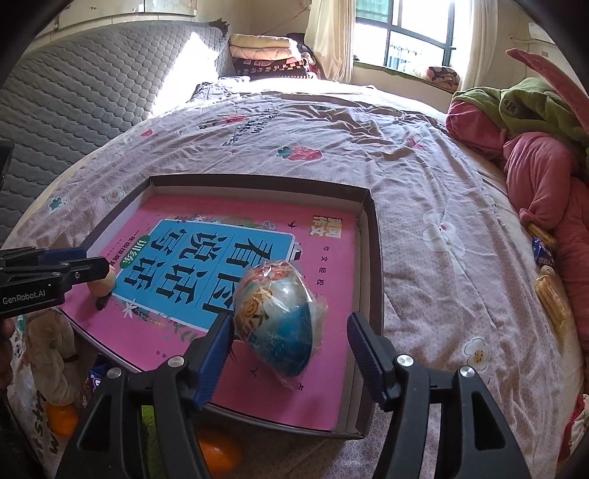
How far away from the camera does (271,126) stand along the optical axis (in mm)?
431

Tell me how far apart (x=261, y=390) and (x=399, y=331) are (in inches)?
4.27

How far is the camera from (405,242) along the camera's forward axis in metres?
0.22

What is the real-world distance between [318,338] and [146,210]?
276 mm

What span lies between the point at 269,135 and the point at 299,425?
45.3cm

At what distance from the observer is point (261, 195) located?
0.25 metres

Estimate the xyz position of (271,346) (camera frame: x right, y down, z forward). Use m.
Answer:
(-0.010, 0.042, 0.102)

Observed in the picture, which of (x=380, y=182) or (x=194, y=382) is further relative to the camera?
(x=380, y=182)

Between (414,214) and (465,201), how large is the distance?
0.14m

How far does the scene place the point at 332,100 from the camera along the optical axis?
1.989 feet

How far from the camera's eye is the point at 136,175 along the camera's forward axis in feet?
0.99

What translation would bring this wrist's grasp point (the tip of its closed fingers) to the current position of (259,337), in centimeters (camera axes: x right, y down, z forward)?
(-1.7, 0.2, -2.5)

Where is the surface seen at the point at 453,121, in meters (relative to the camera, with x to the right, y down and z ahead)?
(0.562, -0.476, 0.530)

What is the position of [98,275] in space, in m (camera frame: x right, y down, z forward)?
(-0.160, 0.015, 0.135)

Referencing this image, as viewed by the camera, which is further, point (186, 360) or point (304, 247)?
point (304, 247)

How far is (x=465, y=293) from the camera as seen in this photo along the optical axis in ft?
0.56

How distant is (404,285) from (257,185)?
7.41 inches

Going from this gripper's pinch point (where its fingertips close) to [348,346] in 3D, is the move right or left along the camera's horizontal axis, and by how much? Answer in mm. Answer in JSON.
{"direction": "right", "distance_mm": 36}

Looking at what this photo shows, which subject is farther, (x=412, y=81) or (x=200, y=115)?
(x=412, y=81)

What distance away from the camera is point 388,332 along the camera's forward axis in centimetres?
15.1

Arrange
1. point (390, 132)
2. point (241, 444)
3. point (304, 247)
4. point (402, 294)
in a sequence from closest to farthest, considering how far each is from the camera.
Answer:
point (241, 444) < point (402, 294) < point (304, 247) < point (390, 132)

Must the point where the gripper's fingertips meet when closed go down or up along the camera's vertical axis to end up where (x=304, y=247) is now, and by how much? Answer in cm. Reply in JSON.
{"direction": "up", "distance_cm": 4.6}

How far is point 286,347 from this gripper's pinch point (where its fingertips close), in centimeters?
2.9

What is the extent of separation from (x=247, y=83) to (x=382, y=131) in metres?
1.03

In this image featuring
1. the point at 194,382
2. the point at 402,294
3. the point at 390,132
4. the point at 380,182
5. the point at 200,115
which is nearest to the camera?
the point at 194,382

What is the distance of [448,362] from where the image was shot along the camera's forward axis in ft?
0.45

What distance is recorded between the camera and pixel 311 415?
109 mm
